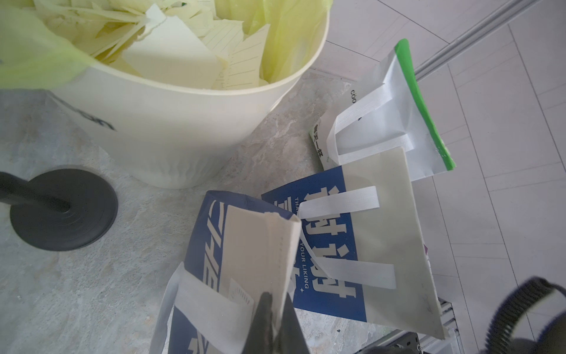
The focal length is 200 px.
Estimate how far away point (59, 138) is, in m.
0.31
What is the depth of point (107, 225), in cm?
29.6
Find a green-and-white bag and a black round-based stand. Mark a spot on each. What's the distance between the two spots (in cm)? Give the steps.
Green-and-white bag: pixel (378, 118), depth: about 34.2 cm
Black round-based stand: pixel (63, 210), depth: about 26.9 cm
Difference in the image plane: about 48.9 cm
Depth difference = 34.2 - 26.9 = 7.3 cm
Distance = sqrt(difference in the image plane^2 + depth difference^2) = sqrt(48.9^2 + 7.3^2) = 49.4 cm
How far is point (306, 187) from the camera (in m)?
0.33
